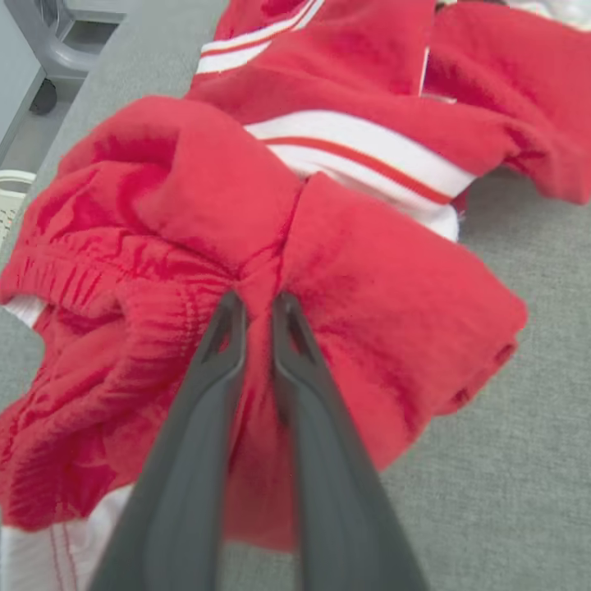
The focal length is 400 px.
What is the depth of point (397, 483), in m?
0.143
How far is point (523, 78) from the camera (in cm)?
16.3
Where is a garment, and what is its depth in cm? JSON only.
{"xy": [391, 97], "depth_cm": 14.0}
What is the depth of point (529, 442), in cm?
14.5
